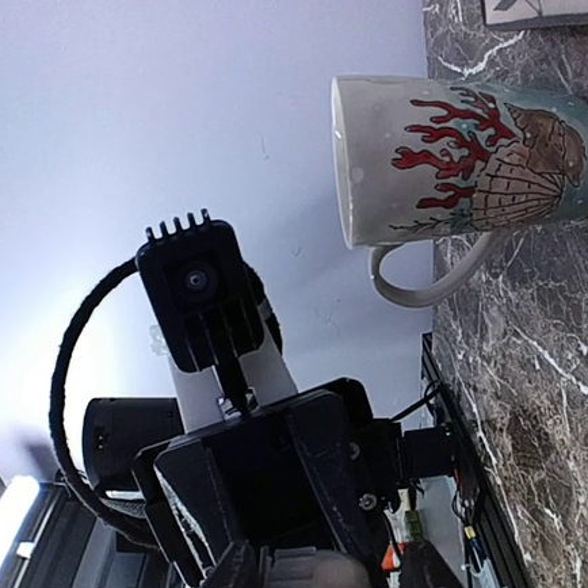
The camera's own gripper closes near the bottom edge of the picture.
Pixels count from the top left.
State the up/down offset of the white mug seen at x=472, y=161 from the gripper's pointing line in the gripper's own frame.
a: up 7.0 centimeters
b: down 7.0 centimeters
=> a
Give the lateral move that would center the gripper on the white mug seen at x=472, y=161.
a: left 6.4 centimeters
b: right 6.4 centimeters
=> b
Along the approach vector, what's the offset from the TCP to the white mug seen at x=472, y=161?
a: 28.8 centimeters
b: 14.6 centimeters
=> b
